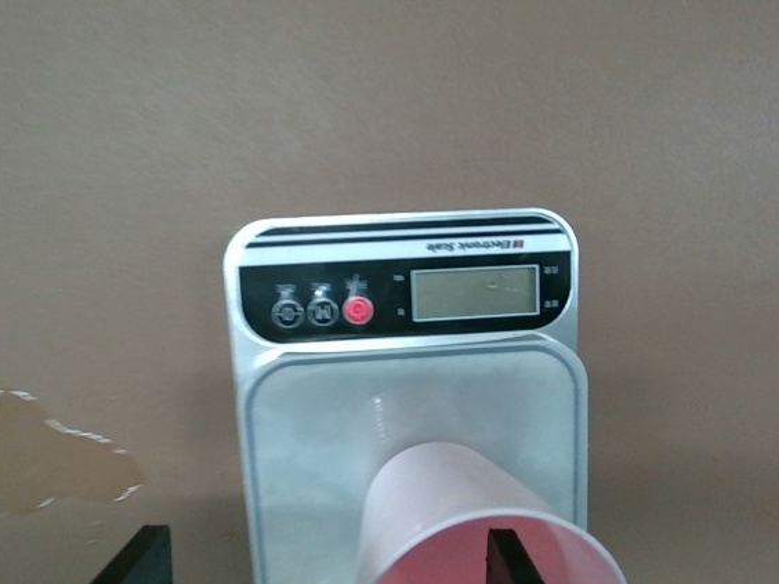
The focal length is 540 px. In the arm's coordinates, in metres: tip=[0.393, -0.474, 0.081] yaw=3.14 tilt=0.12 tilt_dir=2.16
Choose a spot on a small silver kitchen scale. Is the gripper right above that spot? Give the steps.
Small silver kitchen scale: pixel (402, 297)
Where the gripper would land: (330, 465)
Offset right in the picture ~ 0.033 m
Offset up in the picture ~ 0.066 m
Picture right, in the arm's axes = (cos(yaw), sin(yaw)) = (cos(3.14), sin(3.14)) = (-1.000, 0.002)
Picture up, in the arm's axes = (-sin(yaw), cos(yaw)) = (-0.002, -1.000)
Move = offset right * picture right + offset up * picture up = 0.033 * (-1.000, 0.002) + 0.066 * (-0.002, -1.000) = (-0.033, -0.066) m
Goal = tip + move = (0.393, -0.474) + (-0.033, -0.066) = (0.360, -0.540) m
Distance to move = sqrt((-0.033)**2 + (-0.066)**2) = 0.074 m
Lined up (within 0.02 m)? 0.074 >= 0.02, so no
